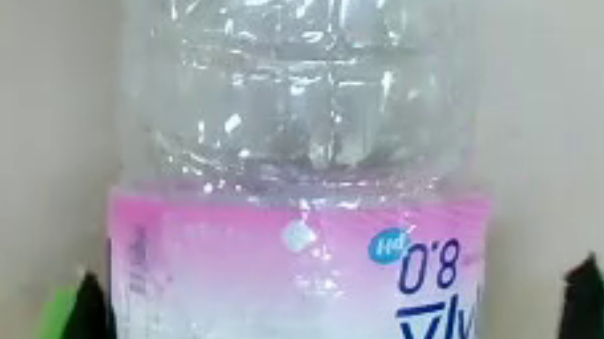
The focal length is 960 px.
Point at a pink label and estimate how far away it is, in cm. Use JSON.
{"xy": [295, 321], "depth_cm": 12.1}
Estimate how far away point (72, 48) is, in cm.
16.8
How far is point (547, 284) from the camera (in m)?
0.175
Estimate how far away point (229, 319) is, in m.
0.122
